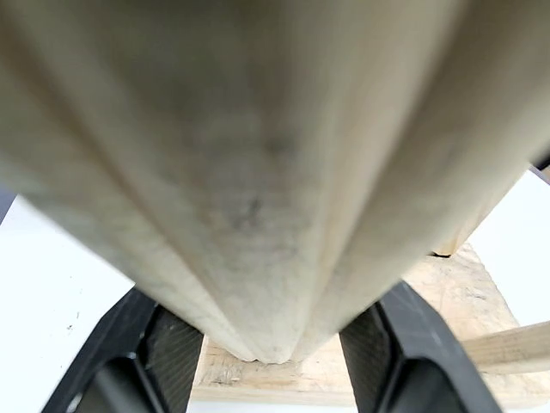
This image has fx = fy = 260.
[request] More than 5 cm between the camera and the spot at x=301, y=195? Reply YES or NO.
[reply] NO
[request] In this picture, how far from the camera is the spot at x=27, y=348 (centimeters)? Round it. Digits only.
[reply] 15
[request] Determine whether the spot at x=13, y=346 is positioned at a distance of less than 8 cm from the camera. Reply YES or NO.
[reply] NO
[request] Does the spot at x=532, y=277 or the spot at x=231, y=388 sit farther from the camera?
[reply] spot at x=532, y=277
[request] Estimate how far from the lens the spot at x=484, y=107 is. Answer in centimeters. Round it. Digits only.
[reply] 3
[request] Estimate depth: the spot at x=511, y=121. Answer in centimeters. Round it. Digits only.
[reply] 3
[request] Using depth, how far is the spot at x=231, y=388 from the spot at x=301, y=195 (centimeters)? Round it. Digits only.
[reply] 11
